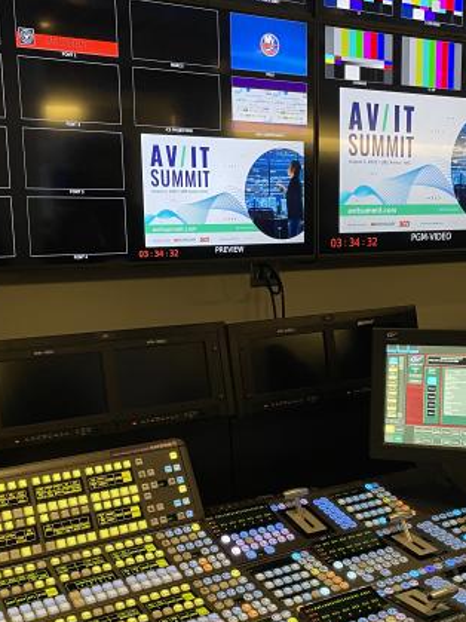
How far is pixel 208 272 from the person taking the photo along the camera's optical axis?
2.23m

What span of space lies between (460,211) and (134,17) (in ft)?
4.02

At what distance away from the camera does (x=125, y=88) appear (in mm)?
2018

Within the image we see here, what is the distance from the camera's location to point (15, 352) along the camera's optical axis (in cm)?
153

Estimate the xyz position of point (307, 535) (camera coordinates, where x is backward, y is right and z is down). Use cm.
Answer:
(-143, 14, 43)

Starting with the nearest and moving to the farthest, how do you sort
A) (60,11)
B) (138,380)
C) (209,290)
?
(138,380), (60,11), (209,290)

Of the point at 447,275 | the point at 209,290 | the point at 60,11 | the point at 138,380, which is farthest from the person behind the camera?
the point at 447,275

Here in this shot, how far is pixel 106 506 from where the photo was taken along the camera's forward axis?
4.56 feet

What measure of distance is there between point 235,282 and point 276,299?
152 millimetres

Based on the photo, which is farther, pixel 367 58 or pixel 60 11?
pixel 367 58

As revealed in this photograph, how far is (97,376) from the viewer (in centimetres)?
158

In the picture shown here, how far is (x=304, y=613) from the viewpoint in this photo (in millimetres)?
1160

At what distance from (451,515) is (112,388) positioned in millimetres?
748

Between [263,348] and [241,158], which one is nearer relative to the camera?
[263,348]

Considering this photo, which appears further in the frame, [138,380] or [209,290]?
[209,290]

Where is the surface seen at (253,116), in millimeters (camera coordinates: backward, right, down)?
(-2196, 58, -545)

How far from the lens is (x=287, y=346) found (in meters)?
1.77

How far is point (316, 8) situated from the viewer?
226 cm

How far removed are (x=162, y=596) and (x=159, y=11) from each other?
1.50 metres

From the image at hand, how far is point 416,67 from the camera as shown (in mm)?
2455

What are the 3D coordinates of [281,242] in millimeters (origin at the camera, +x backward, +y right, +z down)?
(-2260, 143, -199)

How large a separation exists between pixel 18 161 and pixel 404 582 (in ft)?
4.33

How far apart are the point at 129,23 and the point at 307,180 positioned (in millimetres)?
657
